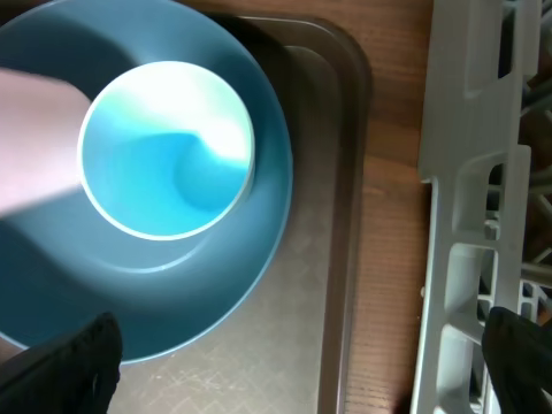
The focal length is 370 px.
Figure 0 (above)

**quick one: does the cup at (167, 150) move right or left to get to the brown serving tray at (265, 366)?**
Right.

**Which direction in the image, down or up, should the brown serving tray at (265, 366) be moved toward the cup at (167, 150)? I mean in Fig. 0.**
Up.

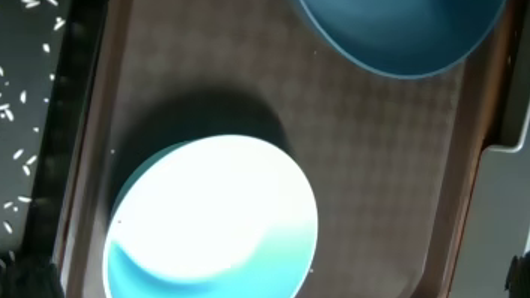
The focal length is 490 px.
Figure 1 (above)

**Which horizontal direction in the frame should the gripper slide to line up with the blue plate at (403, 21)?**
Right.

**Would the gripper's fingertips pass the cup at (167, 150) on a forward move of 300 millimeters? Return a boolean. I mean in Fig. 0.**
True

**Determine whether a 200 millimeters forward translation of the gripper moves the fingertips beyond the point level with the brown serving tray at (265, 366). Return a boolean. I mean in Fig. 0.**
True

